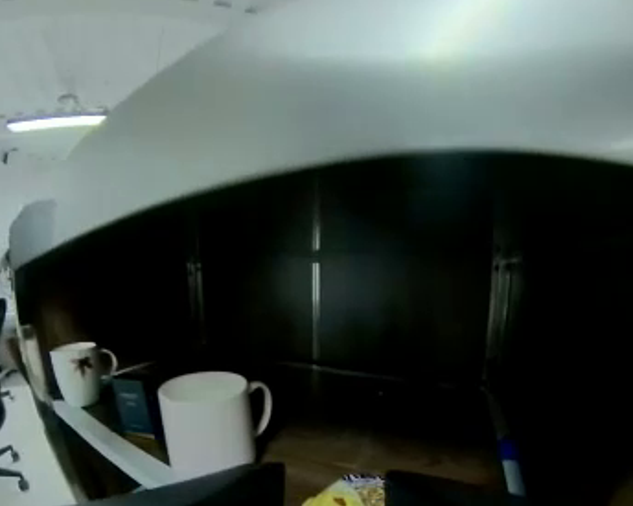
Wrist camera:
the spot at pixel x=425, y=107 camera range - 85 millimeters.
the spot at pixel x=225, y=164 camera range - 116 millimeters.
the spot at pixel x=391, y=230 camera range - 534 millimeters.
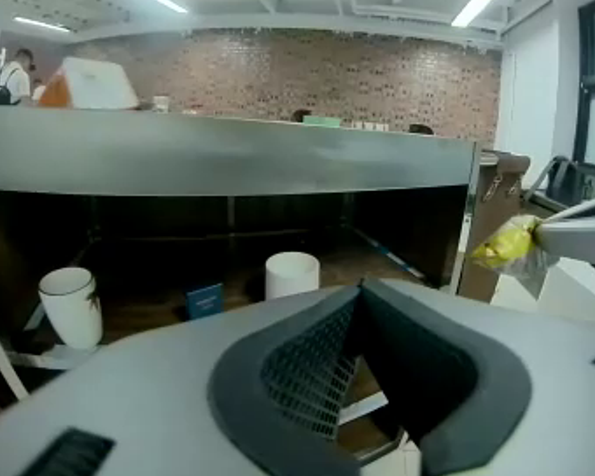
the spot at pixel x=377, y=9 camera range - 2419 millimeters.
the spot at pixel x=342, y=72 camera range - 3174 millimeters.
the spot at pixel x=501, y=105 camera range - 2767 millimeters.
